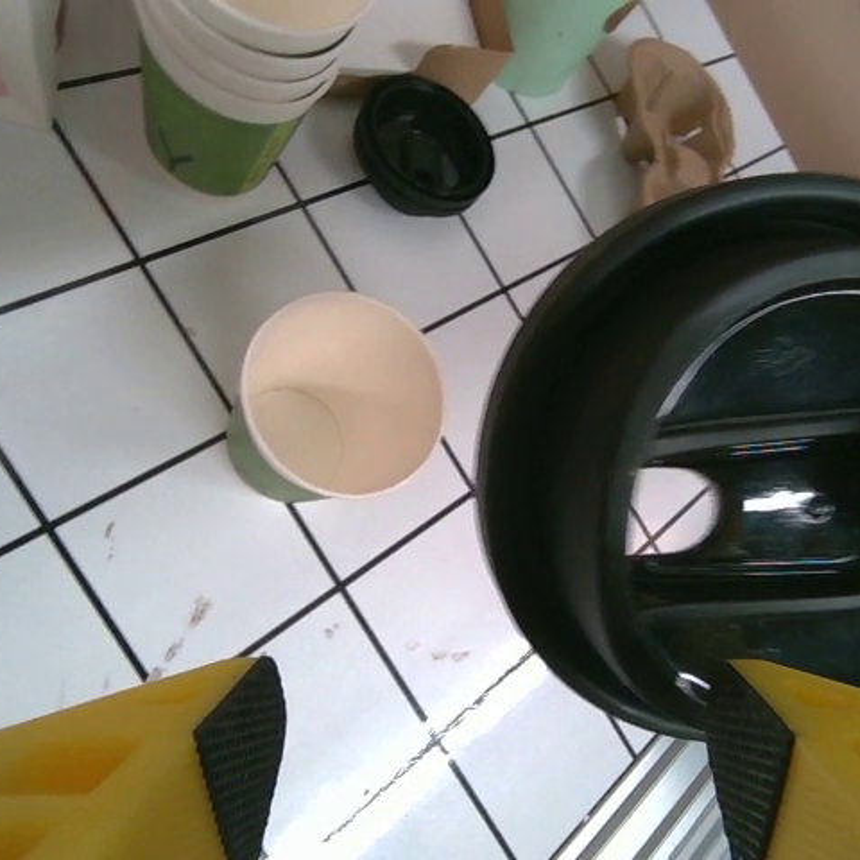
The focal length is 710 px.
**If the gripper visits the cup and then comes home, is the homeward part of the trip rightward as seen from the wrist camera?**
yes

**To approach the cup from its side facing away from the gripper, should you come in from the right or left, in the camera's view?**
left

